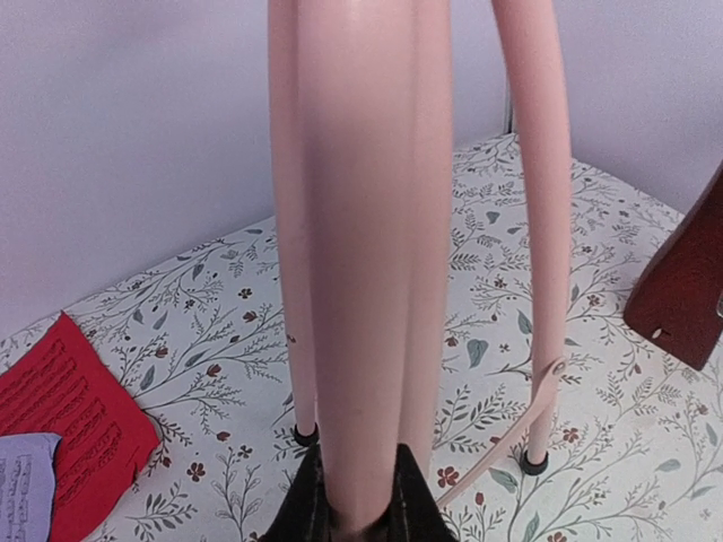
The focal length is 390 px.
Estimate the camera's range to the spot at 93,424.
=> 11.7 in
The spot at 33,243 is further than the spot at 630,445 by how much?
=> 5.9 in
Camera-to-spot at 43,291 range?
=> 16.4 in
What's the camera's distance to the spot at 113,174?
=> 16.1 in
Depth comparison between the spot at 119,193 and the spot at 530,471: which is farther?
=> the spot at 119,193
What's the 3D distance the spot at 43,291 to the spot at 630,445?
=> 27.3 in
